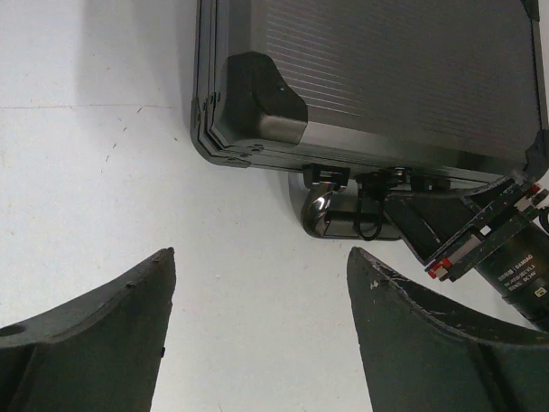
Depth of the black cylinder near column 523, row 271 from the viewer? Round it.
29 centimetres

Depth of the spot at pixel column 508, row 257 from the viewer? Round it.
29 centimetres

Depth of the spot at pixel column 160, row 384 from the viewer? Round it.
28 centimetres

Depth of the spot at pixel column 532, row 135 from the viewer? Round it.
37 centimetres

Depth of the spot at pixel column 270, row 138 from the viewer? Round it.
24 centimetres

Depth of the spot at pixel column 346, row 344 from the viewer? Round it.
36 centimetres

